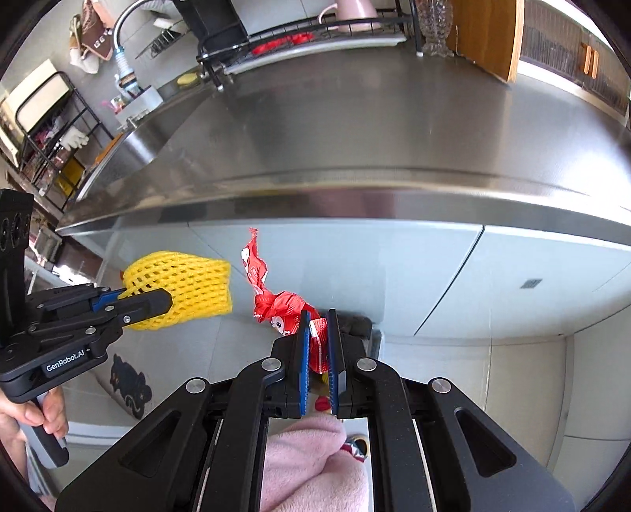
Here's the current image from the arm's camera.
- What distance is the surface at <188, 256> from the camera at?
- I'd estimate 16.3 centimeters.
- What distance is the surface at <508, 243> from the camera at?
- I'd estimate 20.3 centimeters.
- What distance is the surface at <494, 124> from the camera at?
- I'd estimate 16.3 centimeters.
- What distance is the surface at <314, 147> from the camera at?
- I'd estimate 19.7 centimeters.
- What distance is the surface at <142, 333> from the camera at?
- I'd estimate 116.9 centimeters.
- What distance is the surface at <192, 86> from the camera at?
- I'd estimate 53.7 centimeters.
